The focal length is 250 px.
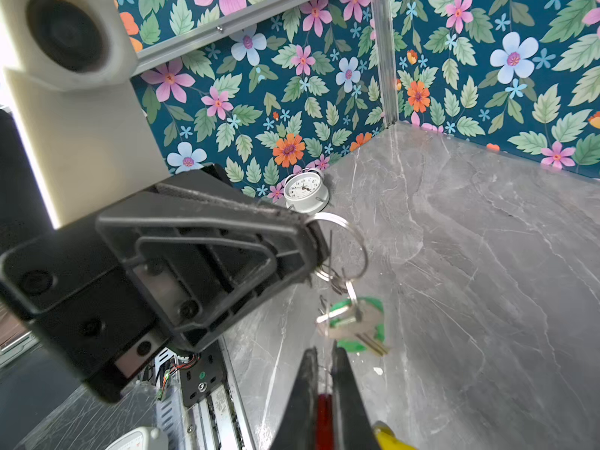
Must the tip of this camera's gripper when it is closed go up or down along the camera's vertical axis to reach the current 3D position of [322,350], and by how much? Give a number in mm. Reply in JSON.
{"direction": "down", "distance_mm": 139}

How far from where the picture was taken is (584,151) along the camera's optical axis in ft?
1.429

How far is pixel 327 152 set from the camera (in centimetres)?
82.4

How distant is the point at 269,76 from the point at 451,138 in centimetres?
50.9

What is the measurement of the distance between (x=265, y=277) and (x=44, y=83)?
0.097m

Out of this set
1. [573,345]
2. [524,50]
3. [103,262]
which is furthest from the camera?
[524,50]

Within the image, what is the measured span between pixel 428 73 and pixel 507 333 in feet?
2.050

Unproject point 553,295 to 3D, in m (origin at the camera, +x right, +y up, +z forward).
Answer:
(0.366, -0.096, 0.334)

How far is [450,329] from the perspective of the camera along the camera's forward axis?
1.172ft

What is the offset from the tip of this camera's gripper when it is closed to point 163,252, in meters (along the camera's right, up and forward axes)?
(-0.060, 0.038, 0.006)

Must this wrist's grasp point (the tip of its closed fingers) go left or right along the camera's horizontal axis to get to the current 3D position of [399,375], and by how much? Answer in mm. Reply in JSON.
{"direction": "right", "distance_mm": 131}

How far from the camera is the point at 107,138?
116 millimetres

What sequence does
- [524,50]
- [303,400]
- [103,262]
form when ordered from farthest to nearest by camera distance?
1. [524,50]
2. [103,262]
3. [303,400]

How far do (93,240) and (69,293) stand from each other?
0.057 ft

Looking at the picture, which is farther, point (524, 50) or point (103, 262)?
point (524, 50)

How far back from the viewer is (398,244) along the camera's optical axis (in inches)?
19.08

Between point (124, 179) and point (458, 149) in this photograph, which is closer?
point (124, 179)

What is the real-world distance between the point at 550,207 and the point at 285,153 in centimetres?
62.7

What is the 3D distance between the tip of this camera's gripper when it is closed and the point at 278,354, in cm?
36.9

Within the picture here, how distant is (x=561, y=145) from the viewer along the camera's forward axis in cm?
46.4

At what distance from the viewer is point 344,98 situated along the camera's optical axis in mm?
760

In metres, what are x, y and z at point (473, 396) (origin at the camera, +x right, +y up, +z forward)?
(0.216, -0.199, 0.301)

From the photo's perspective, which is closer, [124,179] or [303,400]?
[303,400]

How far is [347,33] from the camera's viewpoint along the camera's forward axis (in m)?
0.674

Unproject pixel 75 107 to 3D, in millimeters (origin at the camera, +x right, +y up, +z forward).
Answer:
(-88, 43, 107)

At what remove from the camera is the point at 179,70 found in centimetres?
56.0

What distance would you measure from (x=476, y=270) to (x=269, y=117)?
0.590m
